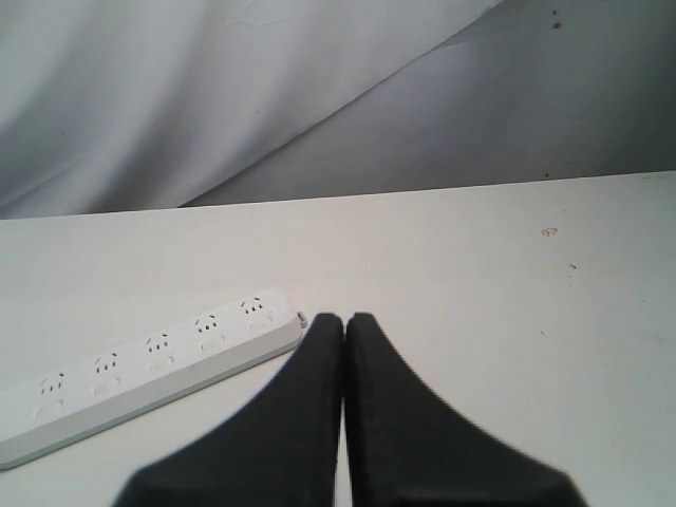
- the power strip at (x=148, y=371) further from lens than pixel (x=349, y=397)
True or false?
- True
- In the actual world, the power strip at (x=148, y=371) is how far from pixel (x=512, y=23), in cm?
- Approximately 69.7 cm.
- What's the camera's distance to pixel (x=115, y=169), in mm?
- Approximately 1015 mm.
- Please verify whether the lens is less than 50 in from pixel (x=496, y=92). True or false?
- True
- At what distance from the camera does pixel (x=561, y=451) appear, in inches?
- It's roughly 12.6 in from the lens.
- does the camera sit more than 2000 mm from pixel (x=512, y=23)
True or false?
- False
